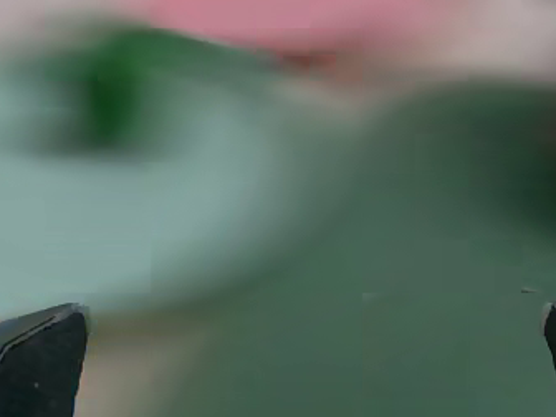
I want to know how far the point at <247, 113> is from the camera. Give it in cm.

31.2

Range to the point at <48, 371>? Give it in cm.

8.3

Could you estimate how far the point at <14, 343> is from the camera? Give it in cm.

7.4

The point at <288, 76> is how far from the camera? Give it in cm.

33.9

